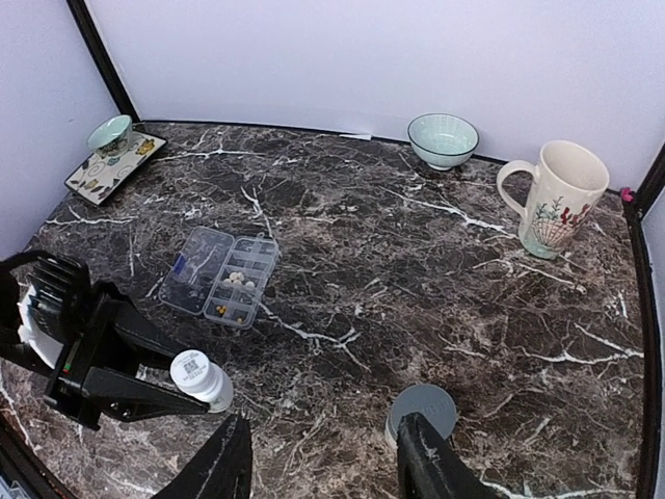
**Is the small white bottle less than 3 inches away from the gripper tips or not? Reply YES or NO.**
NO

